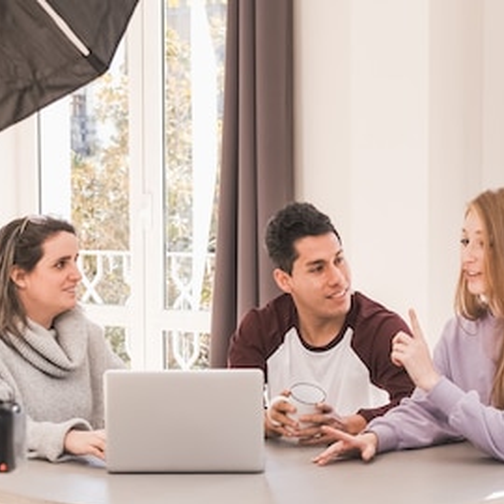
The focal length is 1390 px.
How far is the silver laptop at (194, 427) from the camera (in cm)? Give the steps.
Endpoints: (104, 421), (263, 421)
Real size ≈ 28.5 cm
Size in pixels = 263 - 104 = 159 px
Depth = focal length × real size / size in pixels = 1390 × 28.5 / 159 = 249.2 cm
